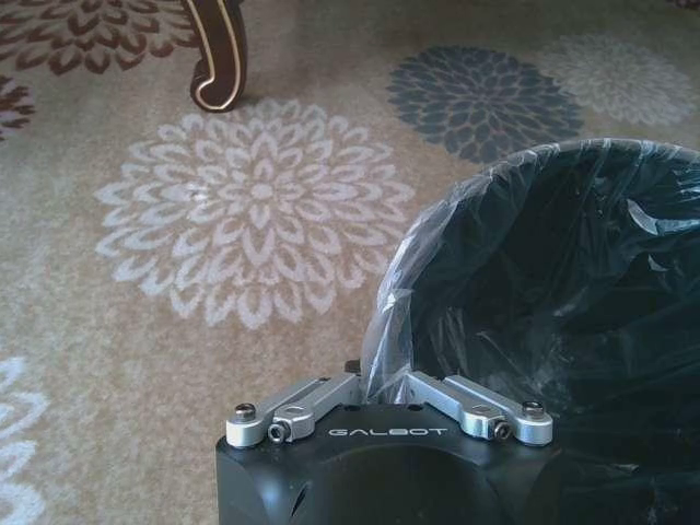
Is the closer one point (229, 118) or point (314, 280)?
point (314, 280)

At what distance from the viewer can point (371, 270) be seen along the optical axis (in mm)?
578

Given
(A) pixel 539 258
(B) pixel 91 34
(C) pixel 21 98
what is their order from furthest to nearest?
(B) pixel 91 34 > (C) pixel 21 98 > (A) pixel 539 258

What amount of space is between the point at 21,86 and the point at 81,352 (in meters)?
0.527

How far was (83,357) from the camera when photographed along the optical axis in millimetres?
476

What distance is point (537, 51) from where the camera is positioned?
93.9cm

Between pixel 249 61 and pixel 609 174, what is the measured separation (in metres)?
0.785

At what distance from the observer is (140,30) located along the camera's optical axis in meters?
0.842

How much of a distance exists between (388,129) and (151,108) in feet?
1.318

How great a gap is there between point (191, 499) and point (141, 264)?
291 mm

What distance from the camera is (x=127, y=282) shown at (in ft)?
1.748

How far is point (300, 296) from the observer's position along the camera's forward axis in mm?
545

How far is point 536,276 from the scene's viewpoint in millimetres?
219

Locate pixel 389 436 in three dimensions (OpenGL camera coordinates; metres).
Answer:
(0.010, -0.046, -0.117)

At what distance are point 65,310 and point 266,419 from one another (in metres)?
0.494

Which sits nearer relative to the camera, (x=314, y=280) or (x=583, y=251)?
(x=583, y=251)

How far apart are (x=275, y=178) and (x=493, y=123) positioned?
0.417 metres

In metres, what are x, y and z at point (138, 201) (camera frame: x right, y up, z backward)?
(-0.302, 0.094, -0.606)

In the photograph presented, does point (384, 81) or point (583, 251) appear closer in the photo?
point (583, 251)

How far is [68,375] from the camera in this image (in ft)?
1.520

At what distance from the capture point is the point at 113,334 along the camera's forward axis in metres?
0.494

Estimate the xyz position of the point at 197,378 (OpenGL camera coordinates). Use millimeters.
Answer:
(-171, -122, -475)

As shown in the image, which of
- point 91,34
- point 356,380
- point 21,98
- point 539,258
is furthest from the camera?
point 91,34
